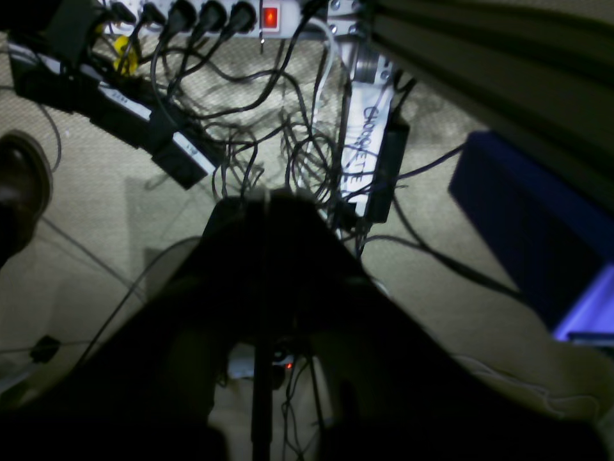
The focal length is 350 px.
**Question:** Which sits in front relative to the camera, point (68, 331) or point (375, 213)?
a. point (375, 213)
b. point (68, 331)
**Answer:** a.

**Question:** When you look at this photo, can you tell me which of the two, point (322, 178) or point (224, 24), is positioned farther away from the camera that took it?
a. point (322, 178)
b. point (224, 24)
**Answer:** a.

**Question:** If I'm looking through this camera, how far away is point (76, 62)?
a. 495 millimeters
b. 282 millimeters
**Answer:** a.

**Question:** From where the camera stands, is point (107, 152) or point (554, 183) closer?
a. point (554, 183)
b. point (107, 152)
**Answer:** a.

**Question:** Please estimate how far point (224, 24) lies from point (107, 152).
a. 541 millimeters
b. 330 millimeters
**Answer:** b.

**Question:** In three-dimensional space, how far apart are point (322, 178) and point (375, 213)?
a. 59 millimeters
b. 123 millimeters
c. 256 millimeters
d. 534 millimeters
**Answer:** b.

